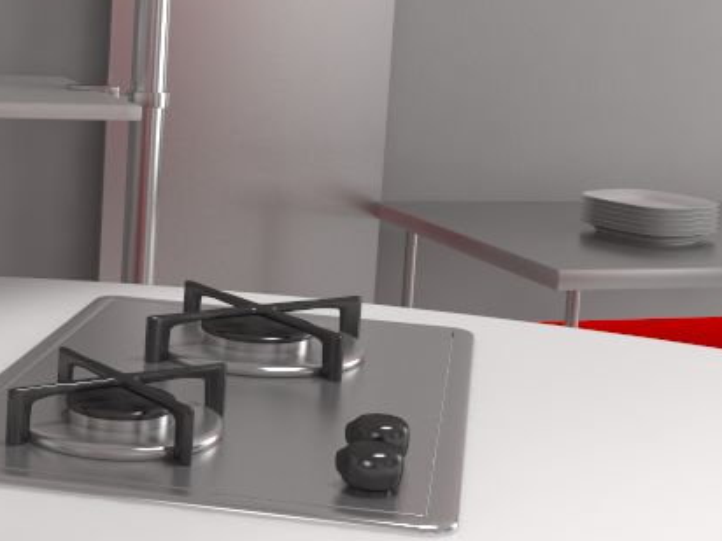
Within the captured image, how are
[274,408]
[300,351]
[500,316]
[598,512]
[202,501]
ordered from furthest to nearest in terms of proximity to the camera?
1. [500,316]
2. [300,351]
3. [274,408]
4. [598,512]
5. [202,501]

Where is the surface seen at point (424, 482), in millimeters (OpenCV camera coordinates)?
(34, 114, 857)

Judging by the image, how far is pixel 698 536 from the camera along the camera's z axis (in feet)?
2.71

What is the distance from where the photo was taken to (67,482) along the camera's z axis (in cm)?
81

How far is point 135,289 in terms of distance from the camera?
1.30 metres

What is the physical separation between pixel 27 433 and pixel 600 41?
2774 millimetres

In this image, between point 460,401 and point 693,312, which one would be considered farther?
point 693,312

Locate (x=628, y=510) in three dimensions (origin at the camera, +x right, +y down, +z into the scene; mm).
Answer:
(141, 127, 856)

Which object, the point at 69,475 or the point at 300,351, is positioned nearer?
the point at 69,475

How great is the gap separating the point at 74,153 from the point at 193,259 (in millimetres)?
320

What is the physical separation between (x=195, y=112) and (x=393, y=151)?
1.59 ft

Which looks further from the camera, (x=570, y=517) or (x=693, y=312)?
(x=693, y=312)

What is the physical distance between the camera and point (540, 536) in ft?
2.64

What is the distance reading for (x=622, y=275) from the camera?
2.69 meters

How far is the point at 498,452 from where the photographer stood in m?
0.94

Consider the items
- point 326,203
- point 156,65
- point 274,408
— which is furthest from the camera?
point 326,203

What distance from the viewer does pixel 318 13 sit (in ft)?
10.2

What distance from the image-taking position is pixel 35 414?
0.89 meters

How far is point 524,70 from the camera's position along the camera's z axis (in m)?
3.41

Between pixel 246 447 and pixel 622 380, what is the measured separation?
1.14 ft

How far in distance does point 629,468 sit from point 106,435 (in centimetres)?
30

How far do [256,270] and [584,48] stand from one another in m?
0.91

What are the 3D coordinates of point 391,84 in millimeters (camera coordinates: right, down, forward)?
(65, -393, 3281)
